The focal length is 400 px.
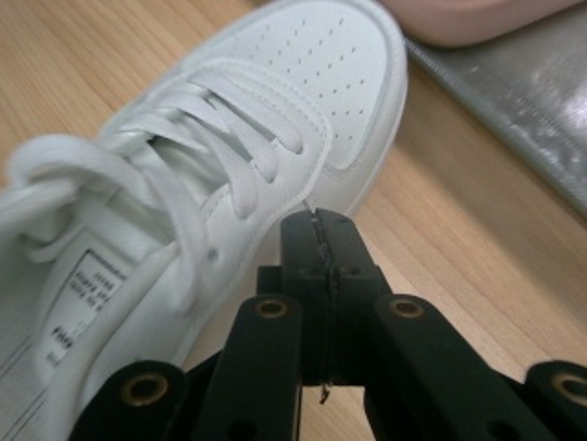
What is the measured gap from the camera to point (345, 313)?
0.079 meters

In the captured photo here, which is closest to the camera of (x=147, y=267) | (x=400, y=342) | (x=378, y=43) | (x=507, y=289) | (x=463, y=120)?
(x=400, y=342)

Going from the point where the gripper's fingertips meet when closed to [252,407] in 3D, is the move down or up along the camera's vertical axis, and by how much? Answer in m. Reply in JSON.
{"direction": "down", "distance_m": 0.017}

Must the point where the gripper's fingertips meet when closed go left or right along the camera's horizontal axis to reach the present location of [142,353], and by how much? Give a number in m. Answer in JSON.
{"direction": "left", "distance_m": 0.044}

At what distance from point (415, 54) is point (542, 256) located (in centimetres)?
12.4

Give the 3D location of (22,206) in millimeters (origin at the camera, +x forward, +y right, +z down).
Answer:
(96, -67, -3)

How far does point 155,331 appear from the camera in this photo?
0.336 feet

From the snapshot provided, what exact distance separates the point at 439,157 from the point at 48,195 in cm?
17.9

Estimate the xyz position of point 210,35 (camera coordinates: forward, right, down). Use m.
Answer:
(0.224, -0.047, -0.105)

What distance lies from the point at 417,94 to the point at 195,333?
176mm

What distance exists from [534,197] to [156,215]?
187mm

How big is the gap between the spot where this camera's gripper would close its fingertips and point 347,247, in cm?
2.1

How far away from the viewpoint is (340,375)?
79 mm

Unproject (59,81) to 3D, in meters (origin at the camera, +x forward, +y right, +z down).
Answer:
(0.209, -0.126, -0.075)

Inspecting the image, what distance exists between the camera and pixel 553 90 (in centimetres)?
22.3

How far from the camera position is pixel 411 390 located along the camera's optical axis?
0.187 ft

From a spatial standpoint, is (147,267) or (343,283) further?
(147,267)

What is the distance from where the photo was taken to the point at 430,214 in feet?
0.659

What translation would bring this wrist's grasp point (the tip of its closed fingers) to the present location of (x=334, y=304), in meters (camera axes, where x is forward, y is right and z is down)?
(-0.033, 0.003, 0.010)

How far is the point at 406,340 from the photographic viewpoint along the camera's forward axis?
64 millimetres

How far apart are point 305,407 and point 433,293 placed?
0.257 ft

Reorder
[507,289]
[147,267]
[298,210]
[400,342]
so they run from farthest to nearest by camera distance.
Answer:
1. [507,289]
2. [298,210]
3. [147,267]
4. [400,342]

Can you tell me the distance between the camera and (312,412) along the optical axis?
6.71 inches

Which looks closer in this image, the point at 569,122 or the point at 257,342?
the point at 257,342

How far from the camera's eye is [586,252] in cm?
20.0

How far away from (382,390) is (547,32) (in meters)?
0.254

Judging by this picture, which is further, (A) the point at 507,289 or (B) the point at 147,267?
(A) the point at 507,289
